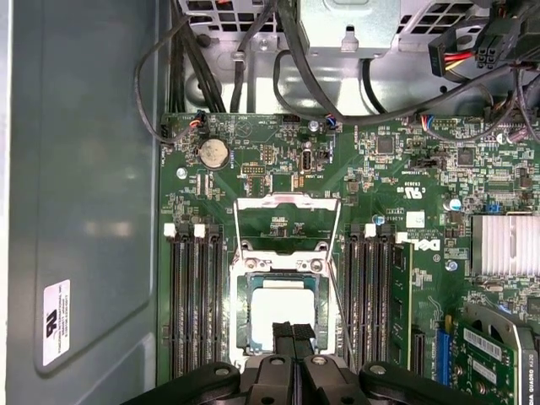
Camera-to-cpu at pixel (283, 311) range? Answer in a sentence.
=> The distance between the lens and the cpu at pixel (283, 311) is 0.231 metres.
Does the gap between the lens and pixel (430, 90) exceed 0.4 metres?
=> No
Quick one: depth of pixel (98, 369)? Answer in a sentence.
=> The estimated depth of pixel (98, 369) from the camera is 0.165 metres.
